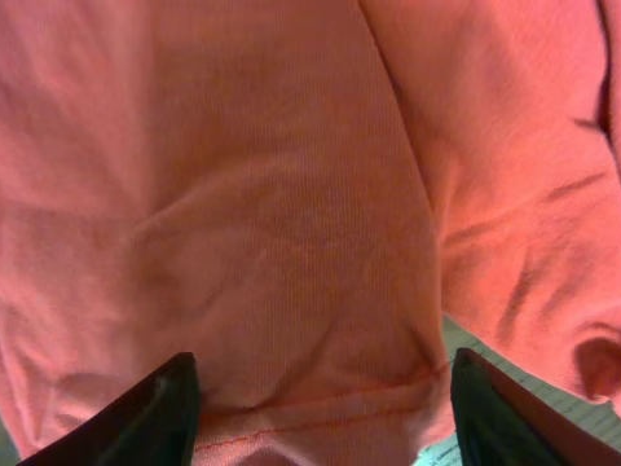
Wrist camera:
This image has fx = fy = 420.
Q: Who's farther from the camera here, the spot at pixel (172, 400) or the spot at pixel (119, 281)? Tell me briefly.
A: The spot at pixel (119, 281), by depth.
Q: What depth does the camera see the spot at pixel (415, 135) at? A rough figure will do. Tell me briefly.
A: 4 inches from the camera.
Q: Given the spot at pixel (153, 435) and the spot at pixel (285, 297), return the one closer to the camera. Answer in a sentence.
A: The spot at pixel (153, 435) is nearer.
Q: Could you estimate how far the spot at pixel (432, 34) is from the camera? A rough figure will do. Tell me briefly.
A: Approximately 4 inches.
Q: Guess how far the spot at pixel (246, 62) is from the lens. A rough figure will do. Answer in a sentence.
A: I'd estimate 4 inches.
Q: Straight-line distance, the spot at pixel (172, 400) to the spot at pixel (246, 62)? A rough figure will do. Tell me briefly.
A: Roughly 3 inches in a straight line.
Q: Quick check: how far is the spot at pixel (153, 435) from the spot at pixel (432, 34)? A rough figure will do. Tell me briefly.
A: approx 4 inches
